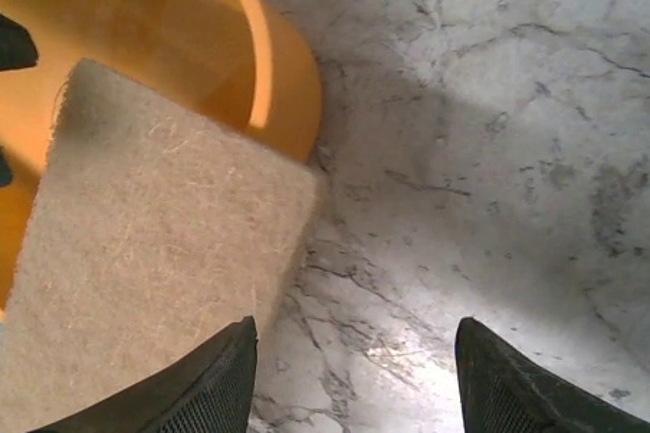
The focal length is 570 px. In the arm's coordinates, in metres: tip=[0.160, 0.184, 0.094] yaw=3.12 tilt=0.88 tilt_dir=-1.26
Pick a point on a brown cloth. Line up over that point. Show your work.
Brown cloth: pixel (167, 232)
Spot straight below the gripper: (428, 301)
Gap right in the image: about -0.062 m
Gap up in the image: about 0.028 m
Image right, in the arm's axes = (cos(yaw), sin(yaw)) = (cos(3.12), sin(3.12)) = (-1.000, 0.022)
Image up, in the arm's axes = (-sin(yaw), cos(yaw)) = (-0.022, -1.000)
Move = gap right * image right + gap up * image up = -0.062 * (-1.000, 0.022) + 0.028 * (-0.022, -1.000) = (0.061, -0.029) m
New position = tip + move = (0.160, 0.184) + (0.061, -0.029) = (0.221, 0.155) m
Length of the move = sqrt(0.061^2 + (-0.029)^2) = 0.068 m
Lined up already (within 0.02 m)? 0.068 >= 0.02, so no
